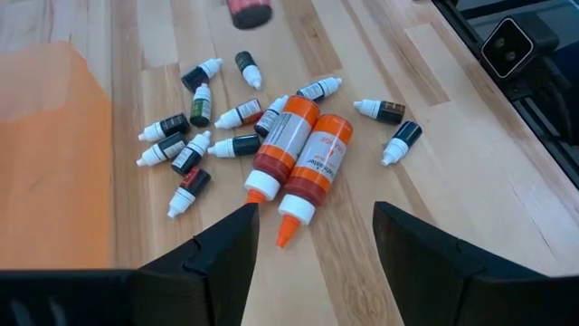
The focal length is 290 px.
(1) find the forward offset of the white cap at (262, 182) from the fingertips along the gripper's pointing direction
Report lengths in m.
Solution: 0.122 m
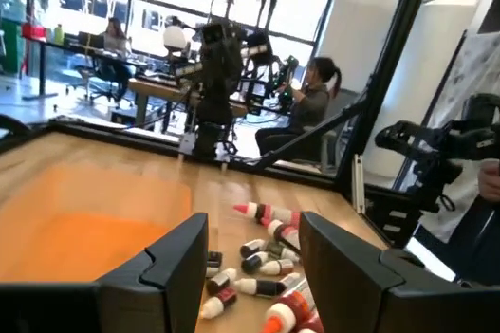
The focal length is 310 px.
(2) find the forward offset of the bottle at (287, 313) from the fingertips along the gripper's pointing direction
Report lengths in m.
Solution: 0.144 m
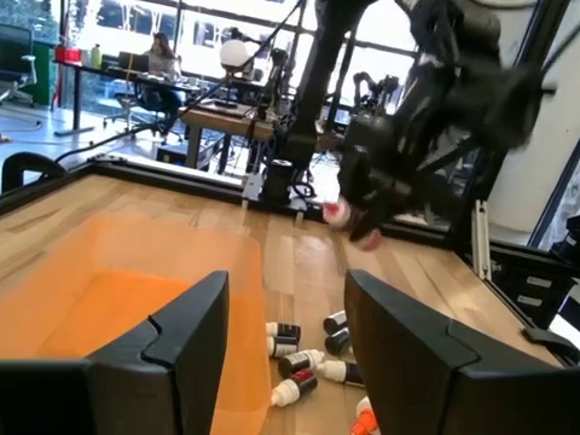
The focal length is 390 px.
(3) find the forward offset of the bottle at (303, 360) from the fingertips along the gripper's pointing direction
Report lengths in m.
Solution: 0.186 m
